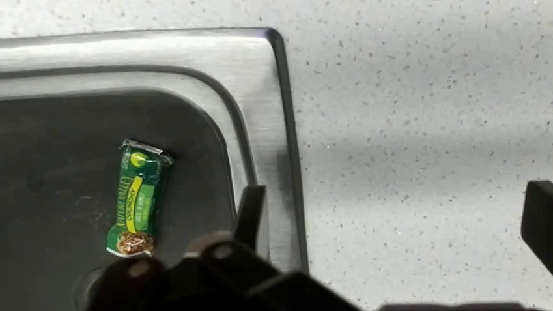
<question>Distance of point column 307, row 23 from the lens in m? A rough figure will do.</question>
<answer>about 0.29 meters</answer>
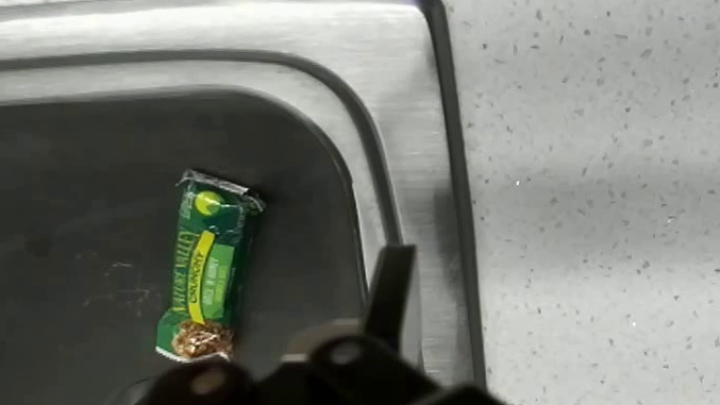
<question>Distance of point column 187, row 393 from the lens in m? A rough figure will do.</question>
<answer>about 0.11 meters</answer>
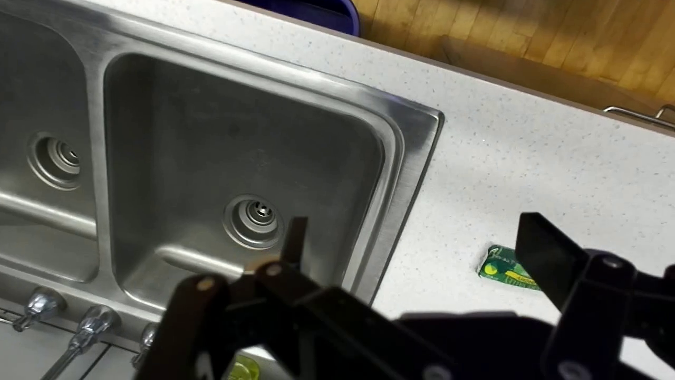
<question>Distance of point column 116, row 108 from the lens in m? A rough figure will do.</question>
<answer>about 0.51 meters</answer>
